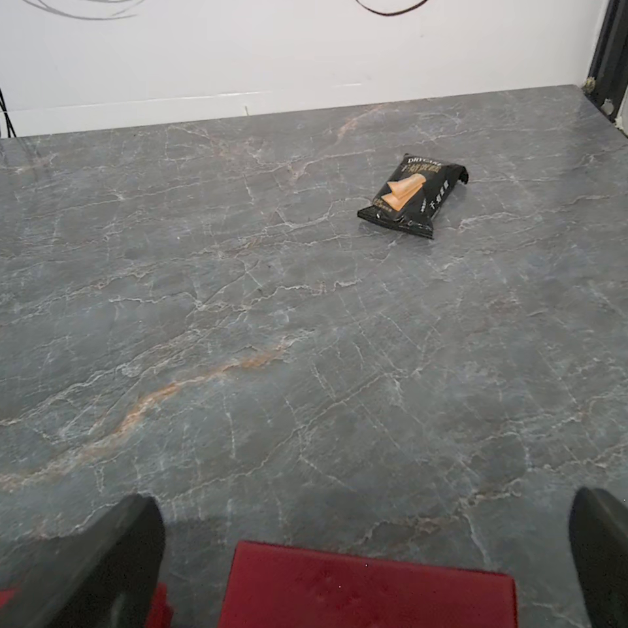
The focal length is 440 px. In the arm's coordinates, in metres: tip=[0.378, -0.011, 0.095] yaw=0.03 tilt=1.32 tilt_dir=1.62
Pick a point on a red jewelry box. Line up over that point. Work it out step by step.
Red jewelry box: pixel (371, 598)
Where the gripper would land: (376, 584)
Offset right in the image ≈ -0.001 m
Offset up in the image ≈ -0.003 m
Image right, in the arm's axes = (cos(yaw), sin(yaw)) = (cos(0.03), sin(0.03)) = (1.000, 0.030)
Image up, in the arm's axes = (-sin(yaw), cos(yaw)) = (-0.030, 1.000)
Move = offset right · image right + offset up · image up = -0.001 · (1.000, 0.030) + (-0.003) · (-0.030, 1.000) = (-0.001, -0.003) m
New position = tip + move = (0.378, -0.011) + (-0.001, -0.003) = (0.377, -0.014) m
Length of the move = √((-0.001)² + (-0.003)²) = 0.003 m
Lined up to begin with (within 0.02 m)? 0.003 < 0.02, so yes
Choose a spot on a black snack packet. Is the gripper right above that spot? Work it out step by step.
Black snack packet: pixel (412, 195)
Where the gripper would land: (376, 584)
Offset right in the image ≈ 0.025 m
Offset up in the image ≈ 0.206 m
Image right, in the arm's axes = (cos(yaw), sin(yaw)) = (cos(0.03), sin(0.03)) = (1.000, 0.030)
Image up, in the arm's axes = (-sin(yaw), cos(yaw)) = (-0.030, 1.000)
Move = offset right · image right + offset up · image up = 0.025 · (1.000, 0.030) + 0.206 · (-0.030, 1.000) = (0.019, 0.207) m
New position = tip + move = (0.378, -0.011) + (0.019, 0.207) = (0.397, 0.196) m
Length of the move = √(0.019² + 0.207²) = 0.208 m
Lined up (within 0.02 m)? 0.208 ≥ 0.02, so no
